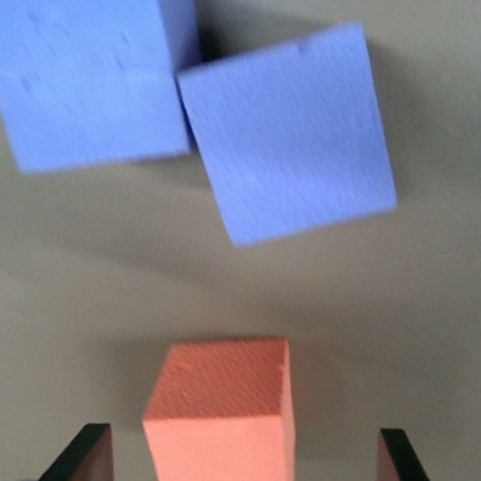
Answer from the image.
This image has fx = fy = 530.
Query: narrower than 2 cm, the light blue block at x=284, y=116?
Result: no
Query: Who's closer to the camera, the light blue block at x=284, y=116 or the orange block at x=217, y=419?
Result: That would be the light blue block.
